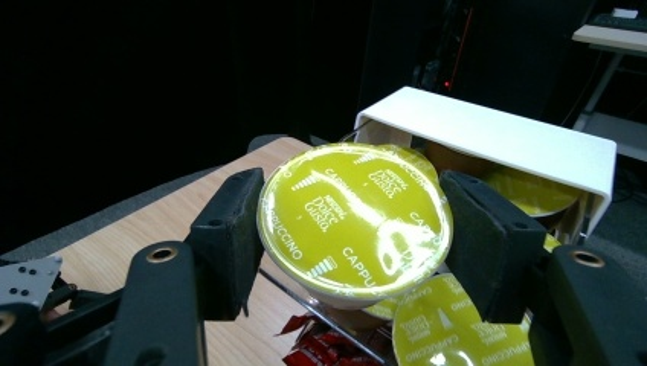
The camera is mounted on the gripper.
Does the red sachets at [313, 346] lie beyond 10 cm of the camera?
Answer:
Yes
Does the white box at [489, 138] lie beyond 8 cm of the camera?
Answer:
Yes
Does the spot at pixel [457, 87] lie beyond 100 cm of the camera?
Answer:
Yes
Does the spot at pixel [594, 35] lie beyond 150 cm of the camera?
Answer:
No
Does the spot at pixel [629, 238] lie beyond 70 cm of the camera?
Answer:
Yes
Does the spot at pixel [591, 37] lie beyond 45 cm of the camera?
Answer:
Yes
